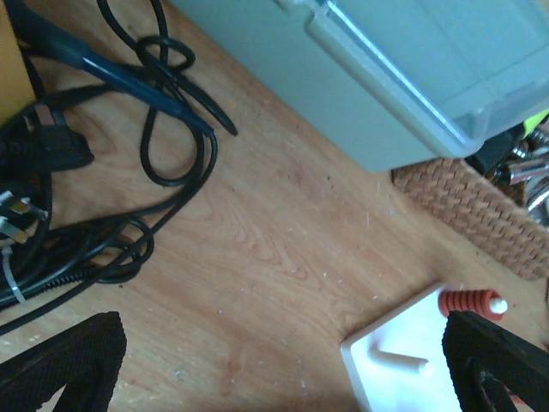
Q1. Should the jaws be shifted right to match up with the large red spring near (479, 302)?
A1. yes

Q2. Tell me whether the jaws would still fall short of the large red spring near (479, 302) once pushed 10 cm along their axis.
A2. yes

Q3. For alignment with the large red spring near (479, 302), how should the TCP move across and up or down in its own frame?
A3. right by 18.8 cm, down by 14.5 cm

